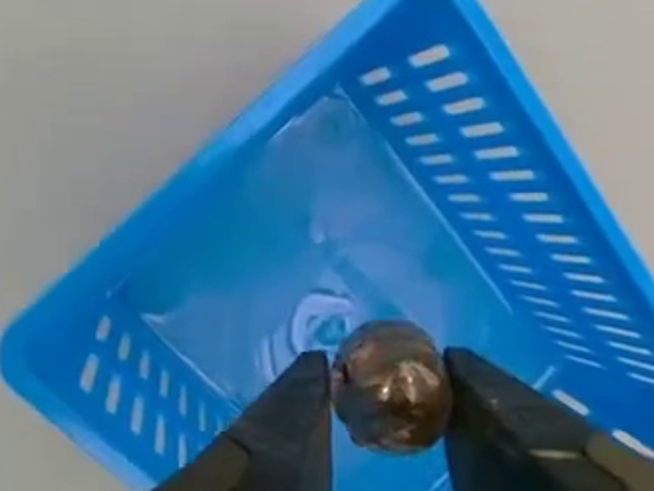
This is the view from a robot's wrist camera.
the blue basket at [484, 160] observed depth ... 15.9 cm
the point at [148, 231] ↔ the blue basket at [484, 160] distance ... 8.5 cm
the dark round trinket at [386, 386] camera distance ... 9.3 cm
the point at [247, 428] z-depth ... 7.5 cm
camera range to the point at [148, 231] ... 11.4 cm
